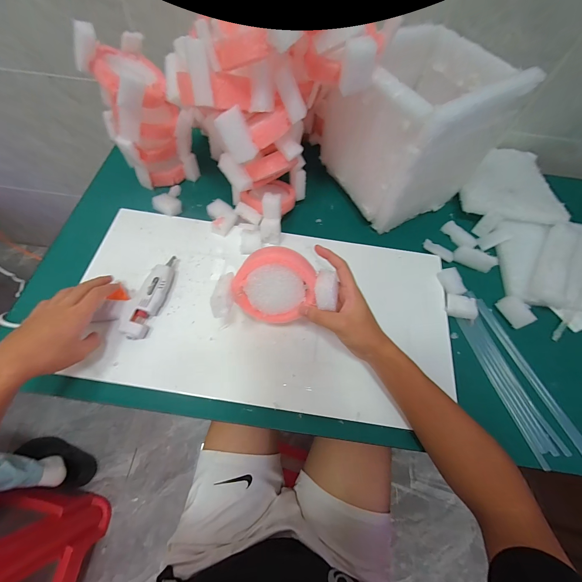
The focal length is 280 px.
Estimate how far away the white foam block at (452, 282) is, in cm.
48.1
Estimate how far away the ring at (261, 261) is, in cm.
37.1
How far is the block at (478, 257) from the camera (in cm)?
50.9
